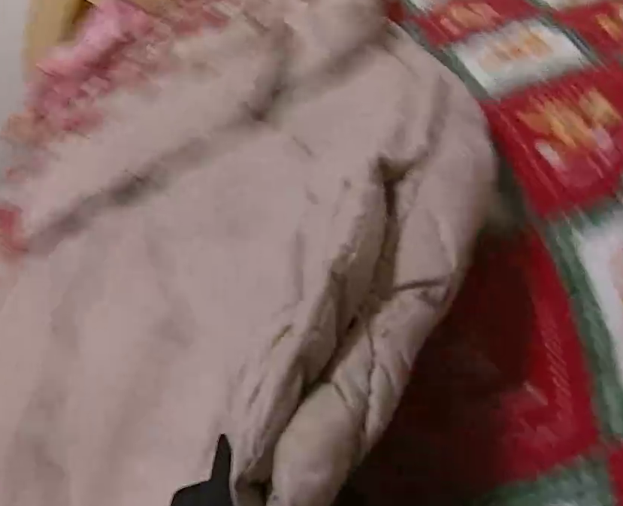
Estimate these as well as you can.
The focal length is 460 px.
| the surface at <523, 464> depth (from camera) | 116 millimeters. |
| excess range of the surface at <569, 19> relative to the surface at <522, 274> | 87 millimeters. |
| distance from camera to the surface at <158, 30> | 1131 millimeters. |
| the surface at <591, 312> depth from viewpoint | 134 millimeters. |
